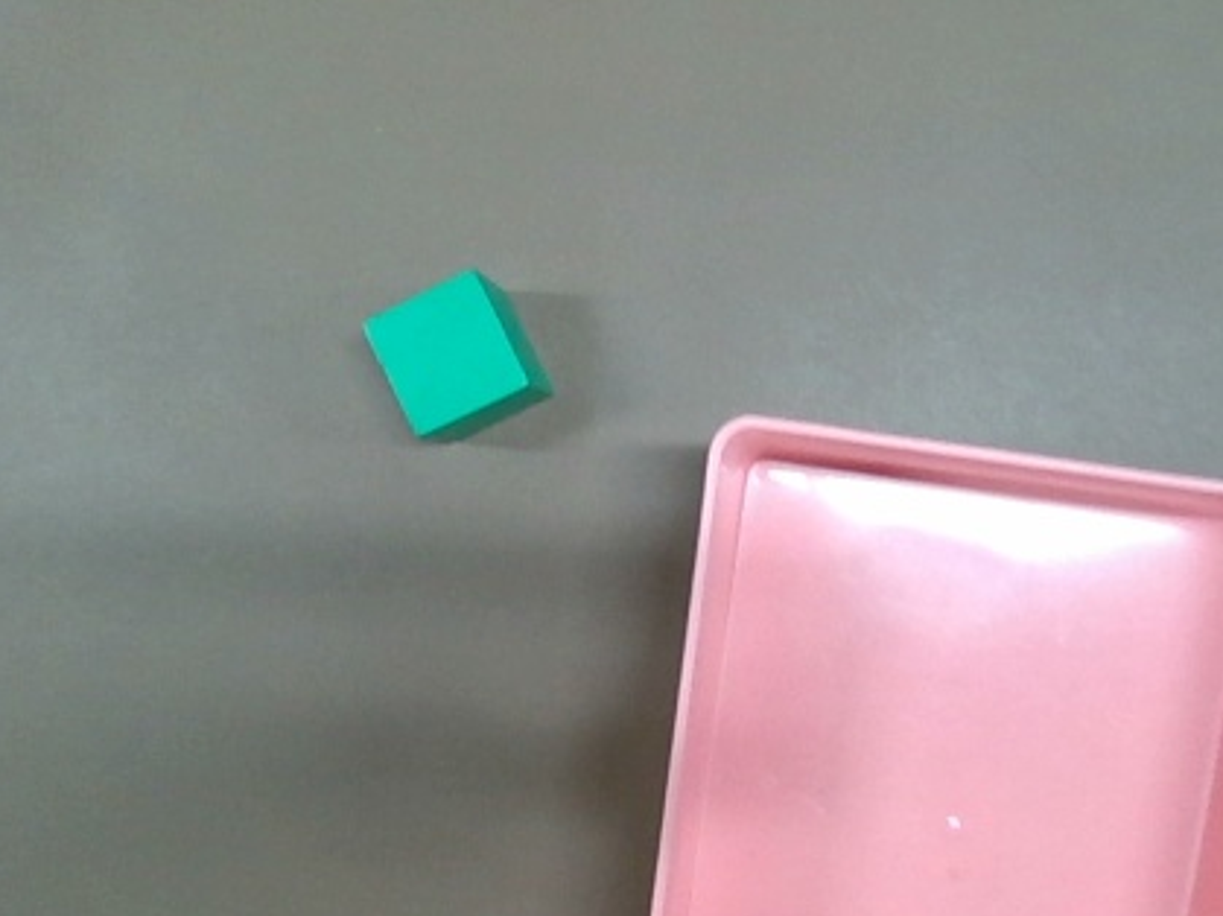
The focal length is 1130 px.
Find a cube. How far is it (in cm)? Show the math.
Pixel: (456, 357)
Edge pixels: (393, 390), (521, 326)
Span in pixels = √((521 − 393)² + (390 − 326)²) = 143 px
True span ≈ 5.4 cm
Distance from the camera = focal length × true span / span in pixels = 1130 × 5.4 / 143 = 42.7 cm
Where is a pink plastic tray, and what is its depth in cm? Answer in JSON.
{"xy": [1028, 716], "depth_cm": 48.9}
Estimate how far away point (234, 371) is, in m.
0.48
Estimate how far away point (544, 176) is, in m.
0.47
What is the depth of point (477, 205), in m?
0.47
